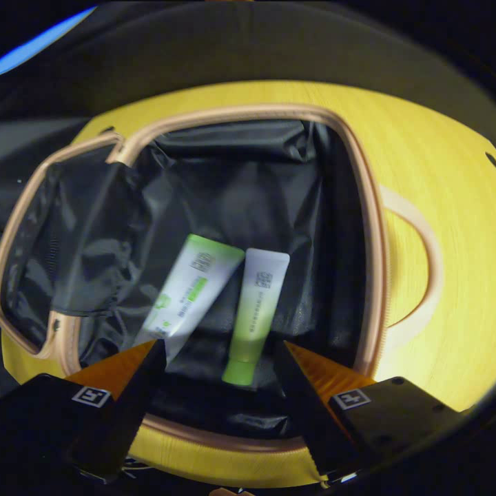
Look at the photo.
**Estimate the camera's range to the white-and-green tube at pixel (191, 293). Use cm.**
Close to 17.4 centimeters.

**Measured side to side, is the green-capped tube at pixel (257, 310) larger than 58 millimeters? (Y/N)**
N

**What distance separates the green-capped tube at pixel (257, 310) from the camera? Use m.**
I'd estimate 0.158 meters.

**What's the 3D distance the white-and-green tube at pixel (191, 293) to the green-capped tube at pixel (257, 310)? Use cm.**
Straight line: 5.5 centimeters.

